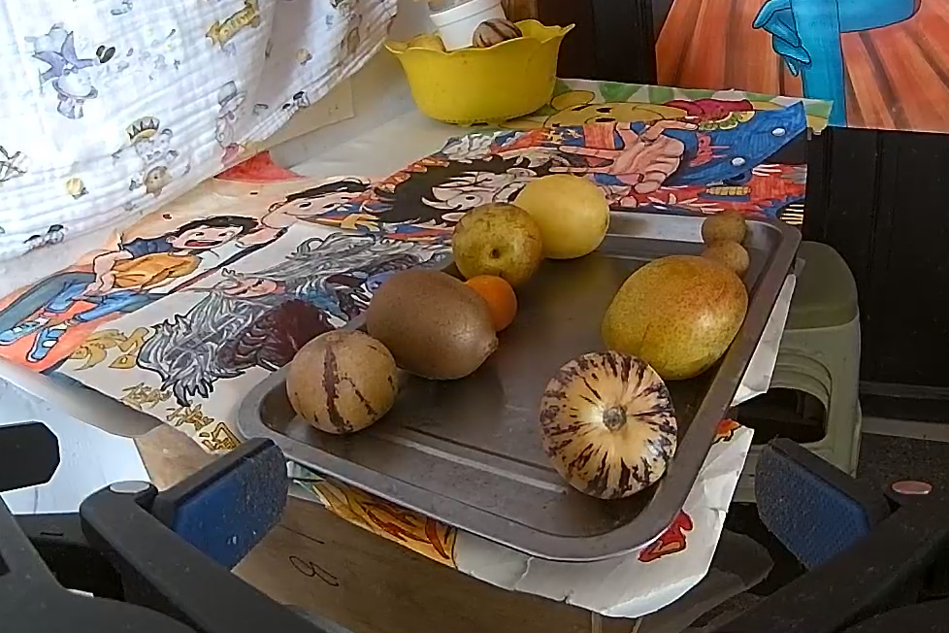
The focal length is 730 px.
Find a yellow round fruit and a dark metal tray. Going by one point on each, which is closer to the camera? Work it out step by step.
Yellow round fruit: at (564, 216), depth ≈ 44.1 cm
Dark metal tray: at (474, 447), depth ≈ 29.9 cm
Compare the depths: 29.9 < 44.1
Answer: dark metal tray
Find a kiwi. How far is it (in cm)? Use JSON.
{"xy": [431, 322], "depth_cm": 33.3}
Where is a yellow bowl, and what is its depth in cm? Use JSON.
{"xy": [476, 73], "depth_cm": 76.9}
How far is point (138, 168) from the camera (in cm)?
53.2
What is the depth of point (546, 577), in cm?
22.4
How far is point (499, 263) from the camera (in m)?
0.398
